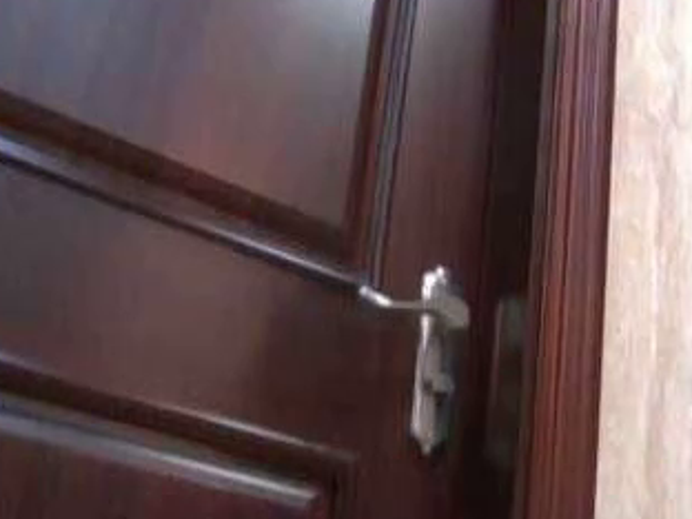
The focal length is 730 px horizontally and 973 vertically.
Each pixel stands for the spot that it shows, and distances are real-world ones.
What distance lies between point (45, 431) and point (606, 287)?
53.8cm

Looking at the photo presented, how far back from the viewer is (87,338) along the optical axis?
64.2 centimetres

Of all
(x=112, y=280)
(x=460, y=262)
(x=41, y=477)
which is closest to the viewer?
(x=41, y=477)

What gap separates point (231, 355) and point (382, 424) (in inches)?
6.24

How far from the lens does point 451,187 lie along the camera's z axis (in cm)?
80.7

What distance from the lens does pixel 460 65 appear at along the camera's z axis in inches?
33.46

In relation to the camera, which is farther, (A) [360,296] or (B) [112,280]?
(A) [360,296]

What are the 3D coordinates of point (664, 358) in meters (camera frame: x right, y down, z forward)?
(0.337, 0.078, 0.728)

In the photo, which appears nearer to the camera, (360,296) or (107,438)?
(107,438)

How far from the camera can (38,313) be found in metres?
0.634

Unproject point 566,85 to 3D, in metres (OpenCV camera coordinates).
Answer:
(0.232, -0.136, 0.745)

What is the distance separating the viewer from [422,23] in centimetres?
84.3

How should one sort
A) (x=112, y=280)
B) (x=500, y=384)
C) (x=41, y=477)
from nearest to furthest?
(x=41, y=477), (x=112, y=280), (x=500, y=384)

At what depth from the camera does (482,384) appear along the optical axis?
28.79 inches

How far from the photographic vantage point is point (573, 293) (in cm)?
68.3

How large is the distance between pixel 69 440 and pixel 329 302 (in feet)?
0.841

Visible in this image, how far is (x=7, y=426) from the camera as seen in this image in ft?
1.990

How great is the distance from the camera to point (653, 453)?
27.35 inches

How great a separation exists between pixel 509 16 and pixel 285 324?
0.401 metres

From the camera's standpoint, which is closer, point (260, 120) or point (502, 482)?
point (502, 482)

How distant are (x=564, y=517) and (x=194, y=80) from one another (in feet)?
1.550

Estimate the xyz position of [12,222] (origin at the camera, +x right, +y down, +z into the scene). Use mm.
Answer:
(-284, -22, 642)

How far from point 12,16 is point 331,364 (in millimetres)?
374
